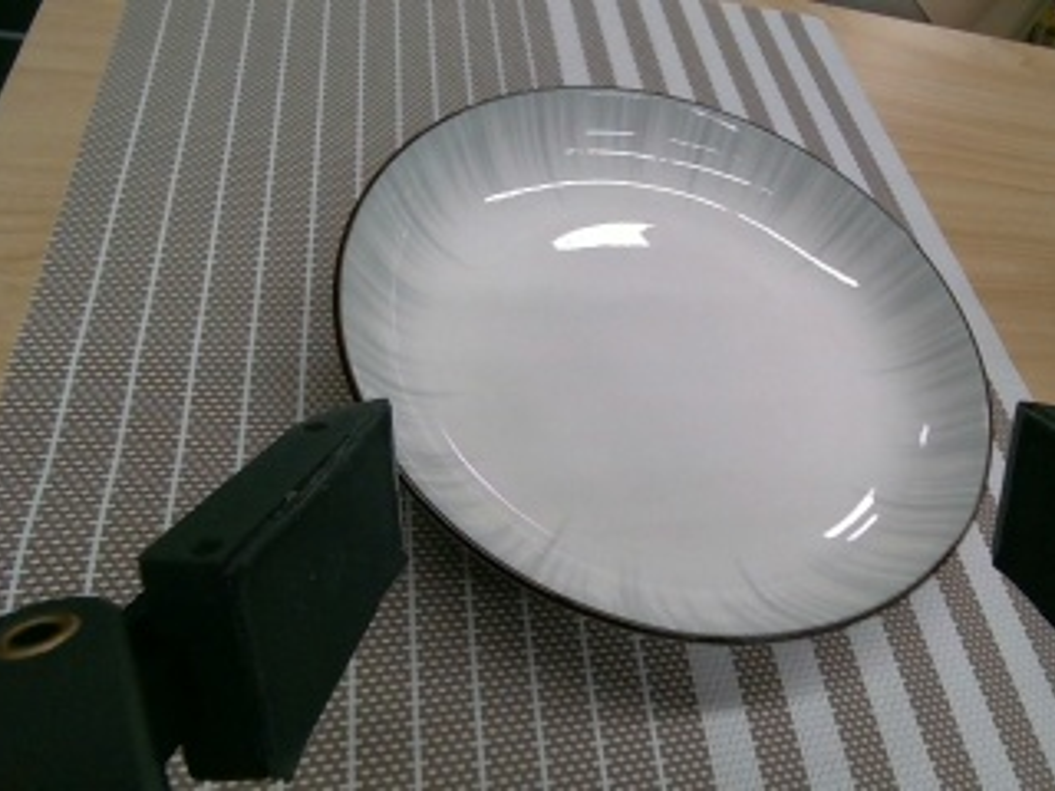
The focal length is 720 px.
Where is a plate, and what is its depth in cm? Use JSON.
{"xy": [654, 324], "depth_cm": 22.5}
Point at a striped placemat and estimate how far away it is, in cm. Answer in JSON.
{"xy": [265, 93], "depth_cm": 23.4}
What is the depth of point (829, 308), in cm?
24.1
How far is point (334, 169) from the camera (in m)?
0.22
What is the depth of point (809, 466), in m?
0.21
